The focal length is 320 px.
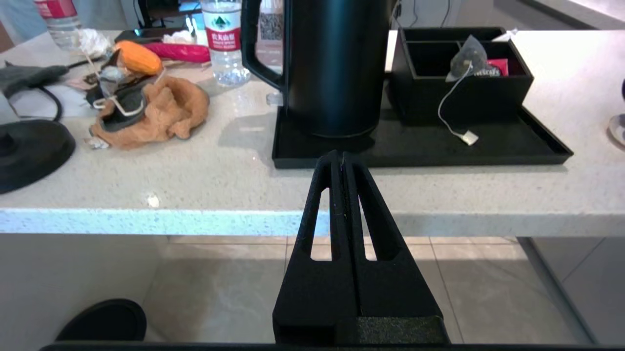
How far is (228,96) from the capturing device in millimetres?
490

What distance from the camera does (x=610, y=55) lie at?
59.0cm

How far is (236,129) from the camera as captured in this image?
0.418 m

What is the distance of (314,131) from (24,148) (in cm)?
32.2

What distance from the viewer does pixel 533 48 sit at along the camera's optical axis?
61.9 centimetres

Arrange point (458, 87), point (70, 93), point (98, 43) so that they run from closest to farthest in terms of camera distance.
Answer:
point (458, 87) → point (70, 93) → point (98, 43)

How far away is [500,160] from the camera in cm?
36.9

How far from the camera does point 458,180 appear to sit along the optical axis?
35.4 centimetres

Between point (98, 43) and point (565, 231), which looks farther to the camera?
point (98, 43)

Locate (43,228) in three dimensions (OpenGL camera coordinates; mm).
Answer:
(-262, -49, -306)

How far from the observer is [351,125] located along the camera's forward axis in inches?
15.70

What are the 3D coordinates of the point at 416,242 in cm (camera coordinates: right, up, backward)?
(40.4, -24.5, -122.5)

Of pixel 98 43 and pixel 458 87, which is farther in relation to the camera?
pixel 98 43

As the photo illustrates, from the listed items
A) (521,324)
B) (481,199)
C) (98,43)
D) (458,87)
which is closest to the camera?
(481,199)

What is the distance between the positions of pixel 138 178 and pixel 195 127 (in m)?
0.108

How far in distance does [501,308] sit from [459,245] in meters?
0.250

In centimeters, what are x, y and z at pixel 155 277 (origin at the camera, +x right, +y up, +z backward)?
(-56.1, -35.4, -112.9)

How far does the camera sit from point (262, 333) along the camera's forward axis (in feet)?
3.255

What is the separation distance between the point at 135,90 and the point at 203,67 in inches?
8.96

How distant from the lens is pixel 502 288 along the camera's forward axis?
1086mm

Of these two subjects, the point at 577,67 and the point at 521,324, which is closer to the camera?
the point at 577,67

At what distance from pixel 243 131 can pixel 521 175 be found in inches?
13.34

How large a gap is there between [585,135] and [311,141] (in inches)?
14.35
